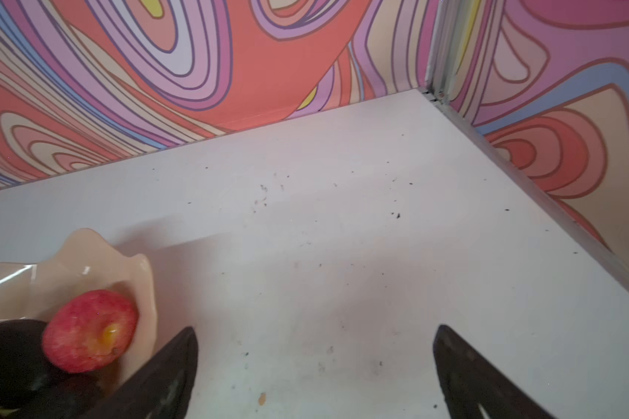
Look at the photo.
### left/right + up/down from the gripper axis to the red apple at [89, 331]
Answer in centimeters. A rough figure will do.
17 left, then 8 down

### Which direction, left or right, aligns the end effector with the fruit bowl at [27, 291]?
left

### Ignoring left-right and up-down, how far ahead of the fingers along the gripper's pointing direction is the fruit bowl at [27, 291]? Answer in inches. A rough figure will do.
5

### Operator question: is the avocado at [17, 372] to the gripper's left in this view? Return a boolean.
True

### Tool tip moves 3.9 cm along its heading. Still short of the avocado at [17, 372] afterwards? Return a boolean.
True

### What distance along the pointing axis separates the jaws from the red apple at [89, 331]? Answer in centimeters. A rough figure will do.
7

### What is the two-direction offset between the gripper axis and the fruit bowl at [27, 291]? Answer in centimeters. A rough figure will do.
28 left, then 10 down

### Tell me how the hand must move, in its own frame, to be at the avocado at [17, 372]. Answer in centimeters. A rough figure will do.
22 left, then 11 down, then 5 forward

